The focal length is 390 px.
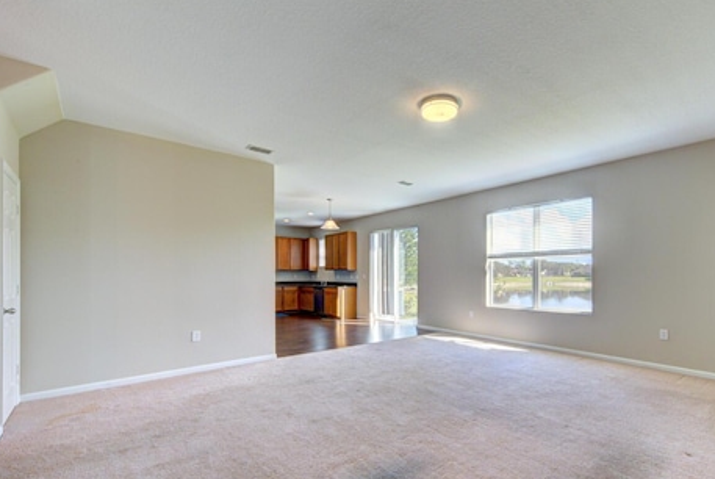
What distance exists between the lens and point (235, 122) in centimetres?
387

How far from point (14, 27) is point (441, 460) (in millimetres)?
3528

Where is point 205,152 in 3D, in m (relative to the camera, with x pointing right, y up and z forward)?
(-1.67, 0.96, 4.78)

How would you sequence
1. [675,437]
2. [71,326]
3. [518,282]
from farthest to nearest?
[518,282]
[71,326]
[675,437]

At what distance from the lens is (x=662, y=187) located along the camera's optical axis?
13.3 feet

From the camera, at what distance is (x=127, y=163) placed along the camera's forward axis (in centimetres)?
434

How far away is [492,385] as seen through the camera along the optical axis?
3.60 m

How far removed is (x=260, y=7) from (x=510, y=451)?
292cm

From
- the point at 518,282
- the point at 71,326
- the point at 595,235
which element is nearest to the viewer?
the point at 71,326

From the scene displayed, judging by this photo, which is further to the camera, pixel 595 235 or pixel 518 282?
pixel 518 282

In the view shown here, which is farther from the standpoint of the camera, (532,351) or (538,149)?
(532,351)

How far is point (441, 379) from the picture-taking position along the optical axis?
388cm

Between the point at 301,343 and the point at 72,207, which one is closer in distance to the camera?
the point at 72,207

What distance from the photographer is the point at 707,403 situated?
2880mm

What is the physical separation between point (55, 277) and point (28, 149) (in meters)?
1.16

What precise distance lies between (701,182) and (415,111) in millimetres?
3187

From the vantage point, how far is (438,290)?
7.13 metres

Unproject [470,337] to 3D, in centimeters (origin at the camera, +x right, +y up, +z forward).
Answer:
(193, -165, 628)

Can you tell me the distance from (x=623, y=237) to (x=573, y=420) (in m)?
2.72

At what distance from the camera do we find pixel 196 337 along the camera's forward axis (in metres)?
4.60

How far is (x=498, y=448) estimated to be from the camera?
7.63ft

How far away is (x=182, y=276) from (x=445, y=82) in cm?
344

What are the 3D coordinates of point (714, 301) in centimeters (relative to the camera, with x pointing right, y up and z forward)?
(371, -64, 357)
